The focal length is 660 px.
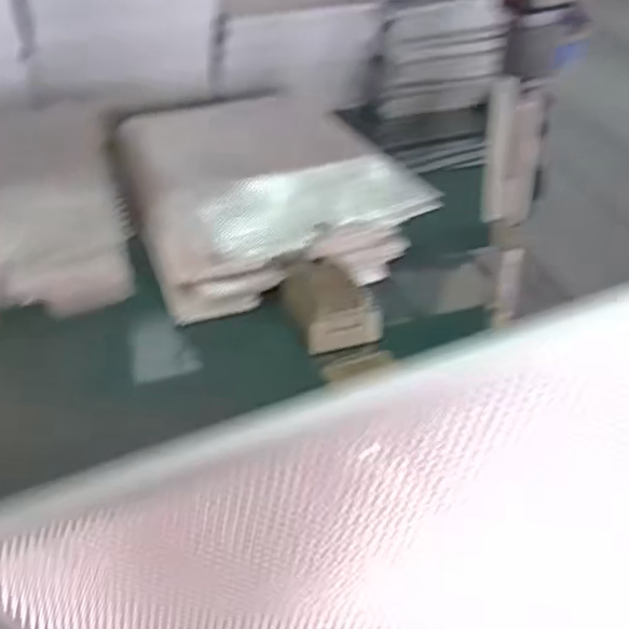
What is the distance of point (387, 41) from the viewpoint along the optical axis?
1.127 m

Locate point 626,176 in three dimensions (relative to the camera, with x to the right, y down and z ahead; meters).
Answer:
(0.273, -0.122, 0.615)

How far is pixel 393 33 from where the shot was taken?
111.8cm

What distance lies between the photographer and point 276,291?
32.86 inches

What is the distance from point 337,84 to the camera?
3.772ft

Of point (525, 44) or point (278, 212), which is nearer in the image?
point (525, 44)

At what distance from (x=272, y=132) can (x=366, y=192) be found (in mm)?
198

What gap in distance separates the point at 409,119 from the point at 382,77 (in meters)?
0.086

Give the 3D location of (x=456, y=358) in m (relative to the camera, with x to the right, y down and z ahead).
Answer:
(0.041, 0.013, 0.196)

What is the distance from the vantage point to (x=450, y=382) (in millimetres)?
197

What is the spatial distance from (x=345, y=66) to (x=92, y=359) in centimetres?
66.4

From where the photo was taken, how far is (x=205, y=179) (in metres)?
0.843

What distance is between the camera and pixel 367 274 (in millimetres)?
874

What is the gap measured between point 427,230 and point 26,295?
0.506m

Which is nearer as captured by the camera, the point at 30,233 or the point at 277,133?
the point at 30,233

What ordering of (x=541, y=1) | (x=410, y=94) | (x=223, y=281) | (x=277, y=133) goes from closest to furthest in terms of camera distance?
(x=541, y=1) < (x=223, y=281) < (x=277, y=133) < (x=410, y=94)

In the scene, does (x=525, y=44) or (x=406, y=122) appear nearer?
(x=525, y=44)

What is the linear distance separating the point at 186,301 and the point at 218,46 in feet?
1.566

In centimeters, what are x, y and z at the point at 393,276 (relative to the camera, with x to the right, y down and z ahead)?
(10.0, -4.9, 86.8)

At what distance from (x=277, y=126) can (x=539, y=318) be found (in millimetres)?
826

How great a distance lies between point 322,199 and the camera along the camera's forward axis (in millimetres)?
835

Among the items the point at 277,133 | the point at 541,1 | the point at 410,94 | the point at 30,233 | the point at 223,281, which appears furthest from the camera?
the point at 410,94

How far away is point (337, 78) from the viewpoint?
1140 millimetres
